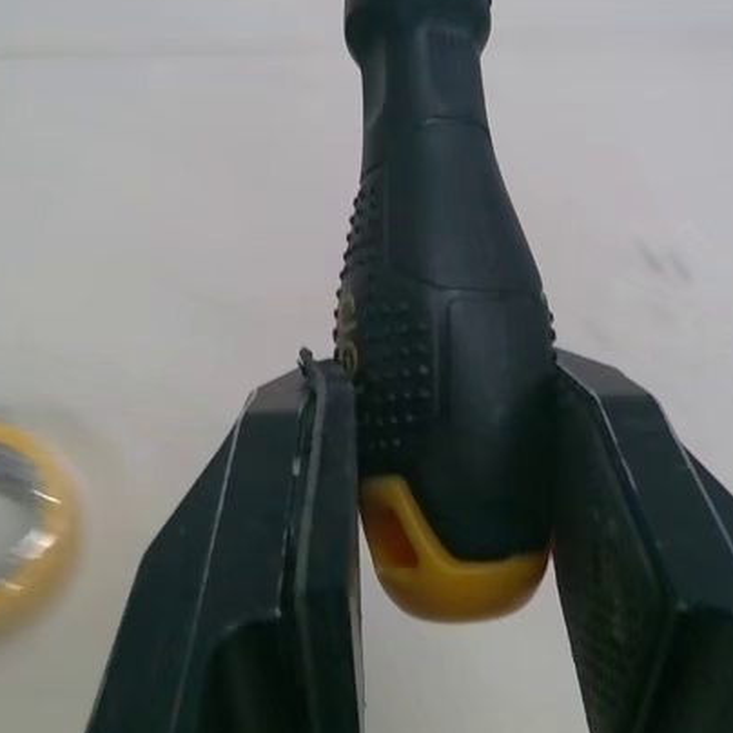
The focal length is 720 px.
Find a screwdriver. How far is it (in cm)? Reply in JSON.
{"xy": [445, 334], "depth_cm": 8.0}
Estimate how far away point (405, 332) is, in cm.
8.2
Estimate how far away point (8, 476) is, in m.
0.172
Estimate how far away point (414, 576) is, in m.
0.078
